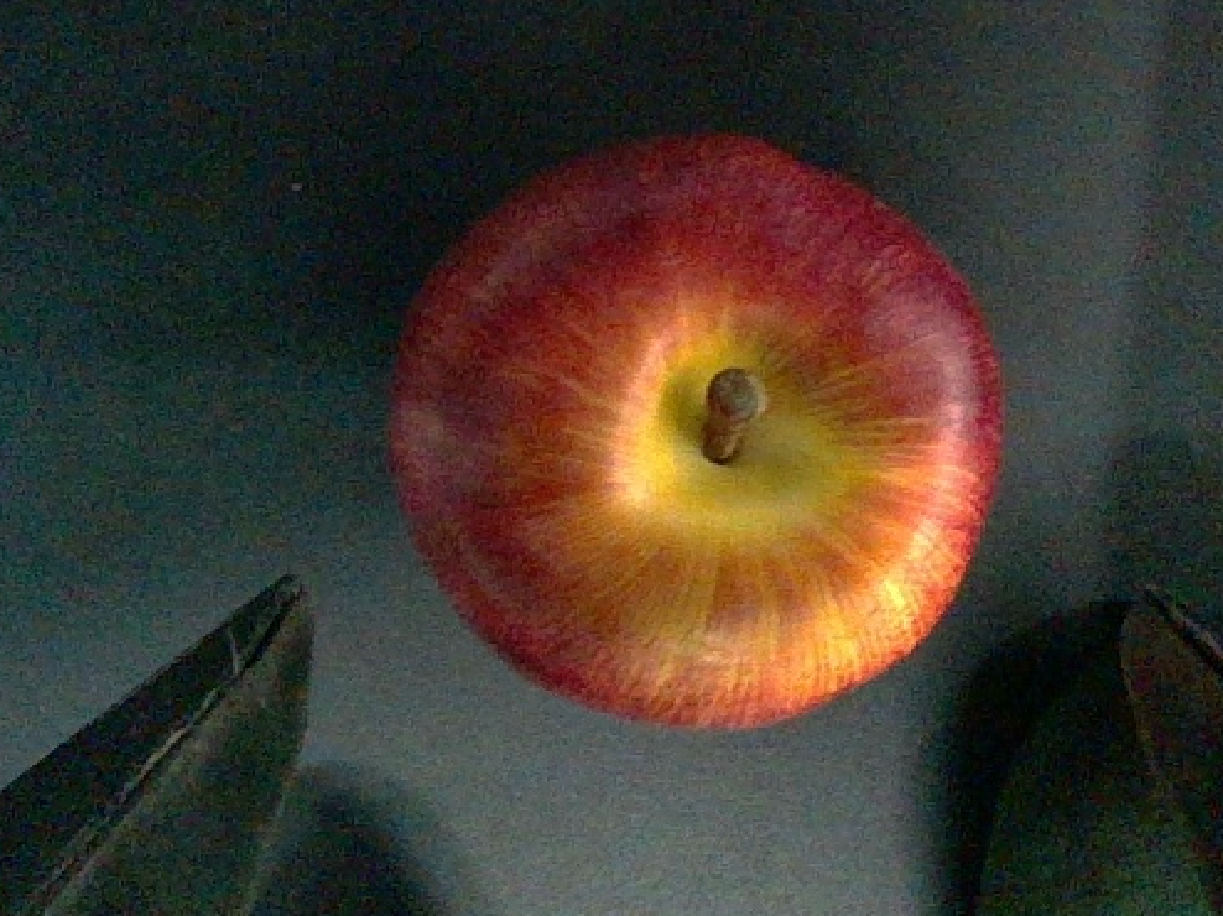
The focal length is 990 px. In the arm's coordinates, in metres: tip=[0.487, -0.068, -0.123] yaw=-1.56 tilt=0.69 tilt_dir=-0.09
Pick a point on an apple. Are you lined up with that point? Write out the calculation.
Apple: pixel (699, 429)
Spot straight below the gripper: (703, 614)
Offset right in the image ≈ -0.001 m
Offset up in the image ≈ 0.021 m
Image right, in the arm's axes = (cos(yaw), sin(yaw)) = (cos(-1.56), sin(-1.56)) = (0.011, -1.000)
Image up, in the arm's axes = (-sin(yaw), cos(yaw)) = (1.000, 0.011)
Move = offset right * image right + offset up * image up = -0.001 * (0.011, -1.000) + 0.021 * (1.000, 0.011) = (0.021, 0.001) m
Goal = tip + move = (0.487, -0.068) + (0.021, 0.001) = (0.508, -0.067) m
Distance to move = sqrt(0.021^2 + 0.001^2) = 0.021 m
Lined up (within 0.02 m)? 0.021 >= 0.02, so no
